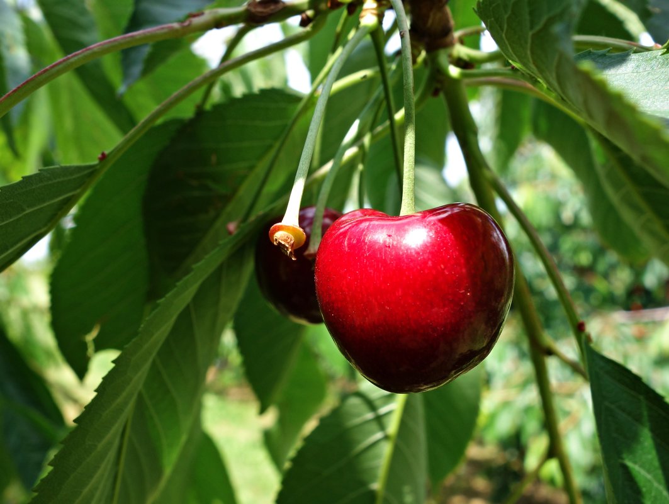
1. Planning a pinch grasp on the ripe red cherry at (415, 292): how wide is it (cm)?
Something like 2.5 cm.
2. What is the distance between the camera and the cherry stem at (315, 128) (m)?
Approximately 0.126 m.
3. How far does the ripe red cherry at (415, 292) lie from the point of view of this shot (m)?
Roughly 0.126 m.
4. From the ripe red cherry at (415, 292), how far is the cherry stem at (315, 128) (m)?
roughly 0.025 m
